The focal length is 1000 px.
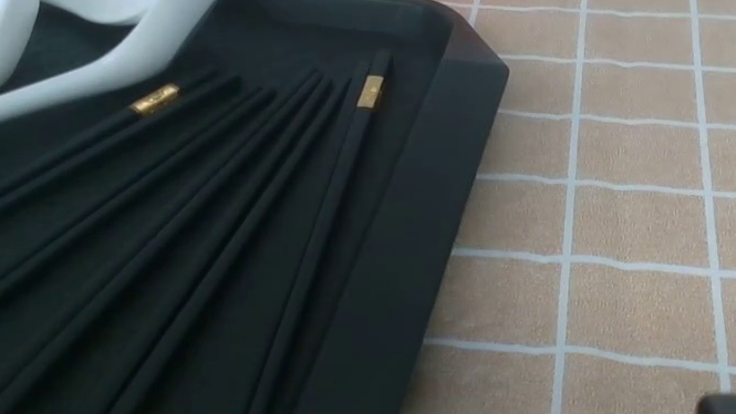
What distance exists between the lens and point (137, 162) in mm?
395

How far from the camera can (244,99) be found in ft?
1.369

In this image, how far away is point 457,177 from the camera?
0.347 metres

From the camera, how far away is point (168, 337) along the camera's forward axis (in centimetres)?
32.1

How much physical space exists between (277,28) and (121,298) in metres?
0.170

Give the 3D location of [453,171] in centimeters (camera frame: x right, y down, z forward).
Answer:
(3.0, -1.3, 35.0)

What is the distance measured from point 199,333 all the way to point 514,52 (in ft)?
0.663

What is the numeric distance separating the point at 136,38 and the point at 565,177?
0.179 m

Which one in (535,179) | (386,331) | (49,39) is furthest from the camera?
(49,39)

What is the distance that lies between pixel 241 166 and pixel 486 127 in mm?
95

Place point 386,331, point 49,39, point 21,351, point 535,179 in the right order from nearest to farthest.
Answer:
1. point 21,351
2. point 386,331
3. point 535,179
4. point 49,39

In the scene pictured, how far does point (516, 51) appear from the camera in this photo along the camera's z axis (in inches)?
17.64

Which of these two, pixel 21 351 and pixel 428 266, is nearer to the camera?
pixel 21 351

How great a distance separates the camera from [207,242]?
353mm

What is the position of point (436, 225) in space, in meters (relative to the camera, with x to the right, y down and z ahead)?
(0.023, 0.006, 0.330)

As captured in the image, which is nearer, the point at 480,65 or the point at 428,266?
the point at 428,266

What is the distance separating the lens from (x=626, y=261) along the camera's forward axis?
1.128 feet

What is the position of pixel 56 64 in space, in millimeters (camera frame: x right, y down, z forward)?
(-134, -61, 449)

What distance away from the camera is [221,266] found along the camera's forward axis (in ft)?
1.124

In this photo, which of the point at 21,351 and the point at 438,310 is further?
the point at 438,310

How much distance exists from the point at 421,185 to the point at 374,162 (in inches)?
1.52

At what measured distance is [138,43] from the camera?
411 mm

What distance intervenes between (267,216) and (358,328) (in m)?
0.077
